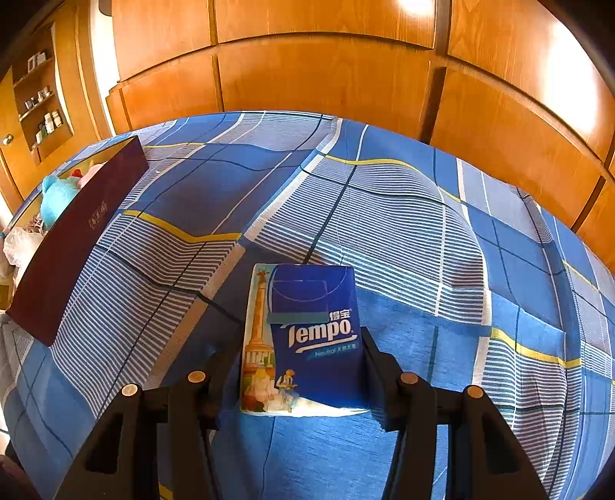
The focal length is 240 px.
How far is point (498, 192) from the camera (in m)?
0.22
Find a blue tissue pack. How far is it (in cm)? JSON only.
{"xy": [302, 362], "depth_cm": 9.0}
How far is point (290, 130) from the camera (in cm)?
29.4
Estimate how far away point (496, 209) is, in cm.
20.4
